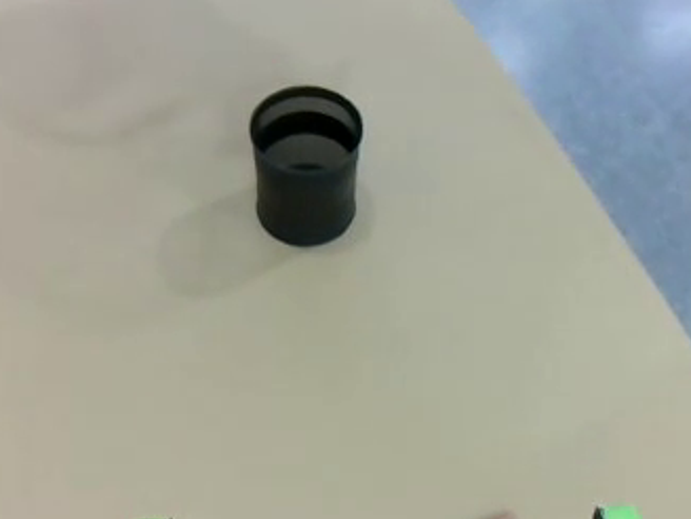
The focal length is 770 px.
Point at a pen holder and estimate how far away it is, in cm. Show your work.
Location: (304, 127)
Endpoints: (306, 87), (306, 245)
Apparent span = 245 - 87 = 158 px
Physical span ≈ 12.3 cm
Distance = focal length * physical span / apparent span = 770 * 12.3 / 158 = 59.9 cm
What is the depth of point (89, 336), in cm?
55.7
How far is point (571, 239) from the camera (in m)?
0.630
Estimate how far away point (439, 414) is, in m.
0.552
